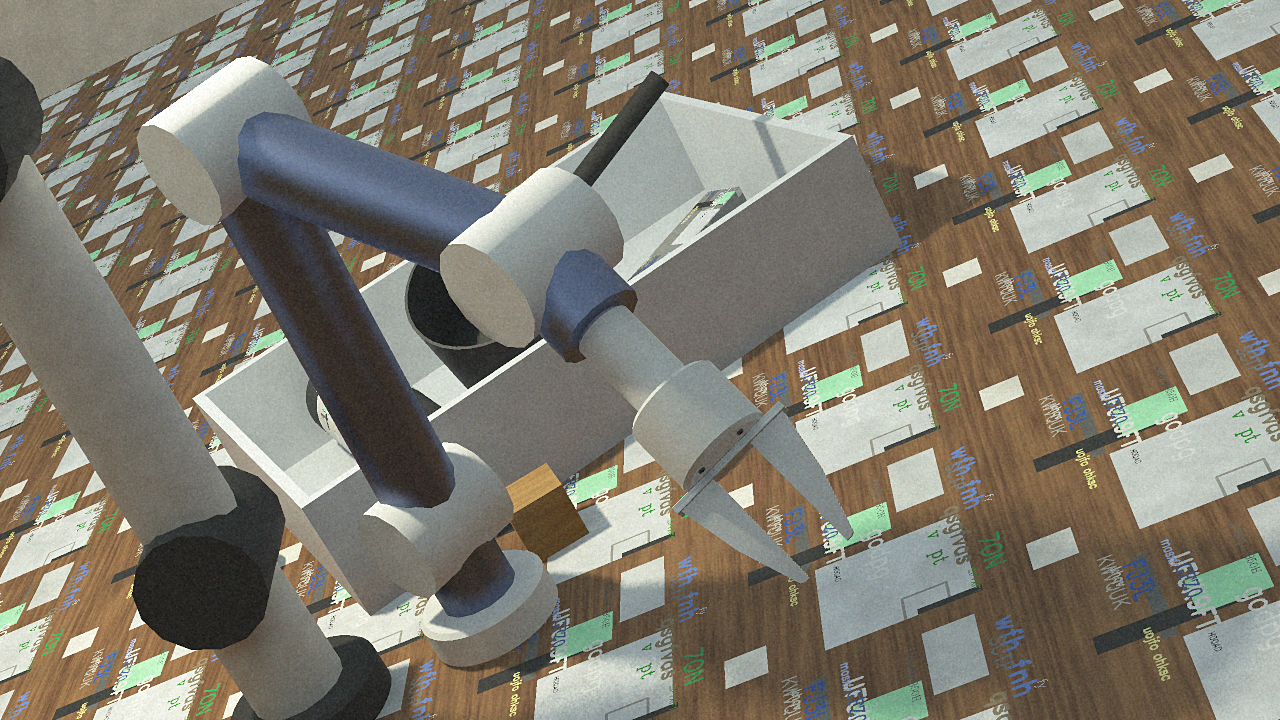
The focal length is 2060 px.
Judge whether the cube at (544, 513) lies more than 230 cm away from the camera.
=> nope
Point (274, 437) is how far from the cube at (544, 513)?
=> Looks like 51 cm.
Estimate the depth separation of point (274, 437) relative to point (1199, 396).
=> It's 63 cm farther away.
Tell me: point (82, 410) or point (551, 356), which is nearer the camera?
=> Going with point (82, 410).
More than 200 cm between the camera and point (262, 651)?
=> nope
